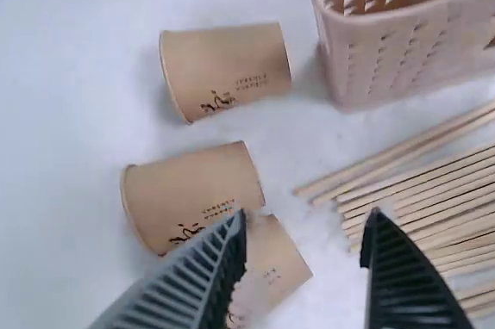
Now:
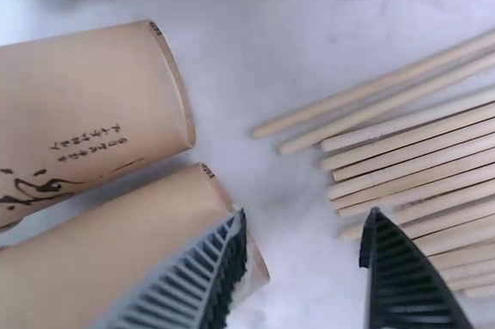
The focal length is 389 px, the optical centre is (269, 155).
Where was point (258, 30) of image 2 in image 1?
[296, 135]
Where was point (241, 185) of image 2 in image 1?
[291, 224]
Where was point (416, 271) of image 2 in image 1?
on the gripper
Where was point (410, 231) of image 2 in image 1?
hidden
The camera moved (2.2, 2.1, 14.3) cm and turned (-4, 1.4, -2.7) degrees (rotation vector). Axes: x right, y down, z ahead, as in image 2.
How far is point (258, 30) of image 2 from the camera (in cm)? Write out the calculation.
In image 1: (296, 135)
Lens distortion: small
Corrected for the turn = (296, 135) rotated by (4, -1.4, 2.7) degrees = (288, 109)
Shift in y = 109 - 30 = 79 px
Pixels from centre = 109 - 155 = -46 px
Depth = (focal length * move down - pixels from centre * move ahead) / shift = (389 * 2.1 - (-46) * 14.3) / 79 = (816.9 - (-657.8)) / 79 = 1474.7 / 79 = 18.7 cm
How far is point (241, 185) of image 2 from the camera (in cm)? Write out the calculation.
In image 1: (291, 224)
Lens distortion: small
Corrected for the turn = (291, 224) rotated by (4, -1.4, 2.7) degrees = (279, 197)
Shift in x = 279 - 241 = 38 px
Pixels from centre = 279 - 269 = 10 px
Depth = (focal length * move right - pixels from centre * move ahead) / shift = (389 * 2.2 - 10 * 14.3) / 38 = (855.8 - 143) / 38 = 712.8 / 38 = 18.8 cm
